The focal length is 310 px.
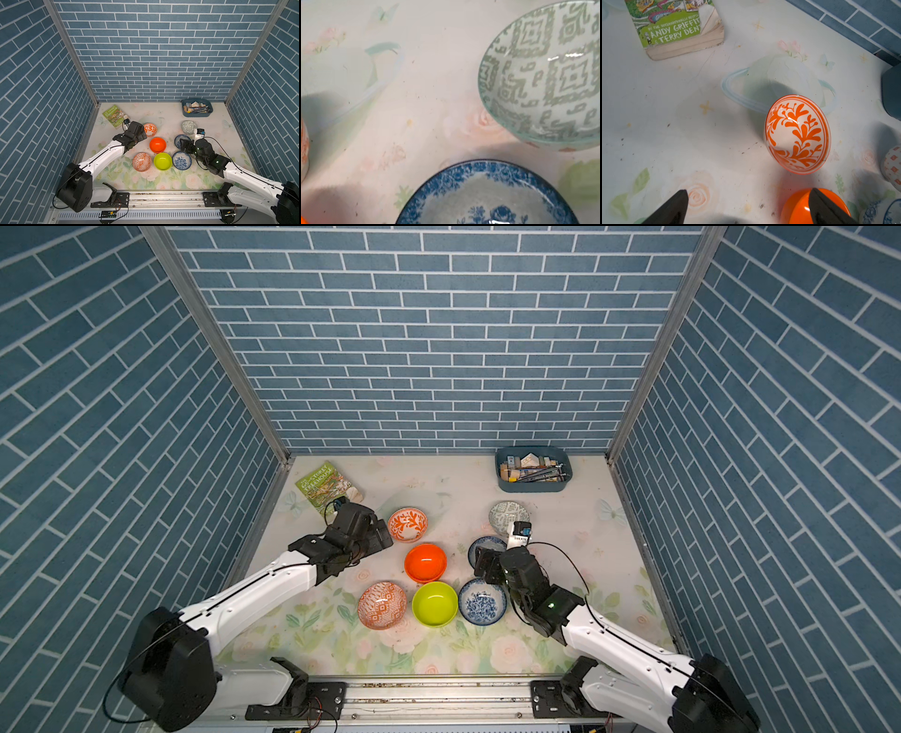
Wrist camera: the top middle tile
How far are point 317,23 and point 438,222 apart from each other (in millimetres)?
399

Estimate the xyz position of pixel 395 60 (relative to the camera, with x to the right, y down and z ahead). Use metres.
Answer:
(-0.069, -0.058, 0.380)

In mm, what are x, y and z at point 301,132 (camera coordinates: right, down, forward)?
(-141, 18, 275)

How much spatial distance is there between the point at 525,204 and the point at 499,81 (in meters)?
0.100

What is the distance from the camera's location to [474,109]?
0.306 m

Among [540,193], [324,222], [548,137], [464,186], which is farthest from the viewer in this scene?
[324,222]

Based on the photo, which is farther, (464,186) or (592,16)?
(592,16)

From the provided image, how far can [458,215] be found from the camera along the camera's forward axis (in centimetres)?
23.2

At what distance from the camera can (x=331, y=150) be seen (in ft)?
1.101

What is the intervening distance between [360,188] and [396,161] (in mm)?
45

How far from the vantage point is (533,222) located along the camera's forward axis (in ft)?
0.705

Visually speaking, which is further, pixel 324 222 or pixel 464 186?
pixel 324 222

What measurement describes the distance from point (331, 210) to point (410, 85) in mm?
152

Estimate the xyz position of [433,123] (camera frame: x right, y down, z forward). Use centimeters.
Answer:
(-1.8, 1.2, 31.2)

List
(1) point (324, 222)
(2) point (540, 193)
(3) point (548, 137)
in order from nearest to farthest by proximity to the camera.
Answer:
(2) point (540, 193), (3) point (548, 137), (1) point (324, 222)

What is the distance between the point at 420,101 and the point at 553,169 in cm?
14.6

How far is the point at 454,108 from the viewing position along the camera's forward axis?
1.031 feet

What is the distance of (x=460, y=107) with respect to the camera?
31.3 cm

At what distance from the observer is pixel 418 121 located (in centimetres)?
32.0

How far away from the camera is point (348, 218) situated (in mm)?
283

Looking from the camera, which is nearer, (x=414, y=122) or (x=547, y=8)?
(x=547, y=8)

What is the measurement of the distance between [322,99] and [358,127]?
0.085m

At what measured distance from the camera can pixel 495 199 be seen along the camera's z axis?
226 millimetres
